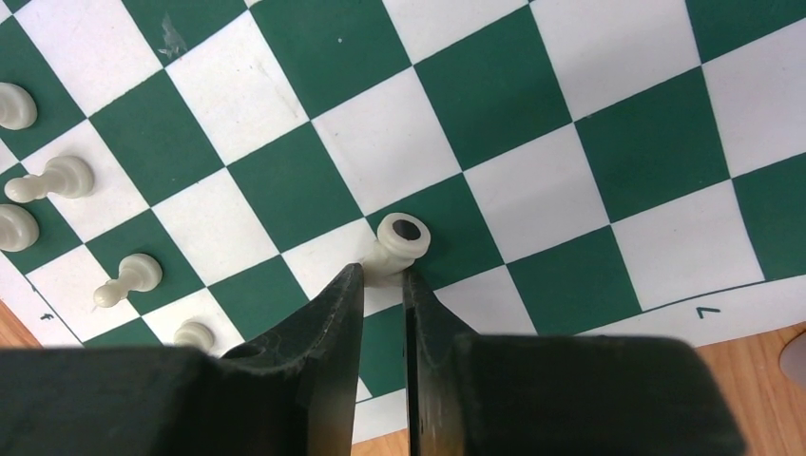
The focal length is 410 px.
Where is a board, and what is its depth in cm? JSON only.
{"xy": [578, 130], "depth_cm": 12.6}
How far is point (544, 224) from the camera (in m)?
0.138
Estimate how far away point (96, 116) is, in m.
0.143
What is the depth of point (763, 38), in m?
0.112
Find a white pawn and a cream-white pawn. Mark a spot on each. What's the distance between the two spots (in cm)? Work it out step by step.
White pawn: pixel (138, 275), depth ≈ 15.6 cm
Cream-white pawn: pixel (194, 334), depth ≈ 16.7 cm
Gap in the image plane ≈ 3.0 cm
Depth gap = 16.7 − 15.6 = 1.1 cm
Distance = √(gap in the image plane² + depth gap²) = √(3.0² + 1.1²) = 3.2 cm
